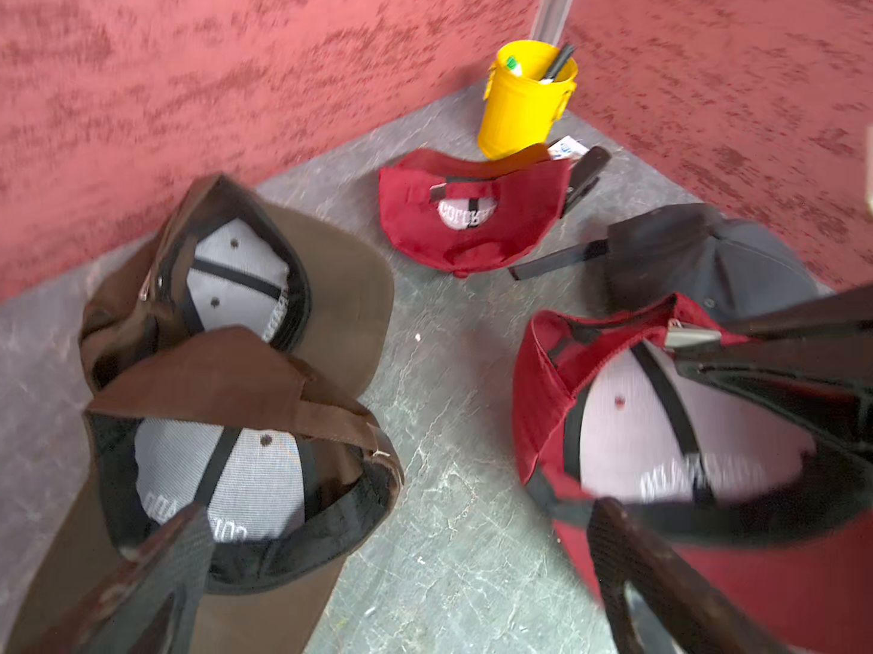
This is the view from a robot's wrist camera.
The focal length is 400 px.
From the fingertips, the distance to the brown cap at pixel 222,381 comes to 16.5 cm.
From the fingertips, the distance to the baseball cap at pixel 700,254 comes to 39.0 cm.
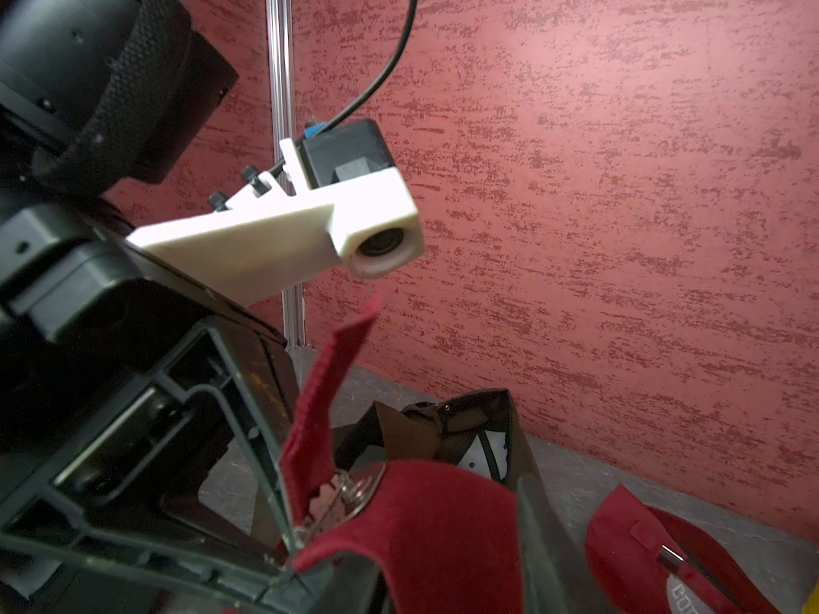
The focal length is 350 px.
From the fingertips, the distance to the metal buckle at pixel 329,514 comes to 3.5 cm.
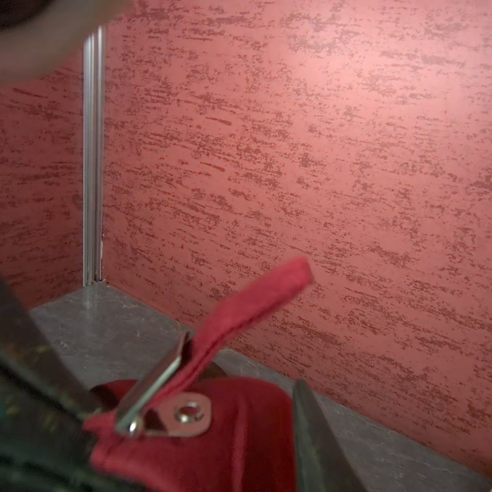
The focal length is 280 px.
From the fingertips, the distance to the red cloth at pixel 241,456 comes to 2.8 cm.
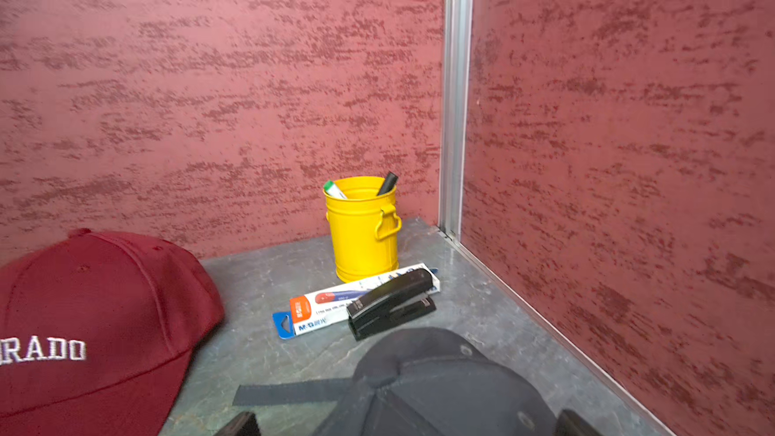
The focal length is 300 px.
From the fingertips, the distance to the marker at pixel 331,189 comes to 33.0 cm.
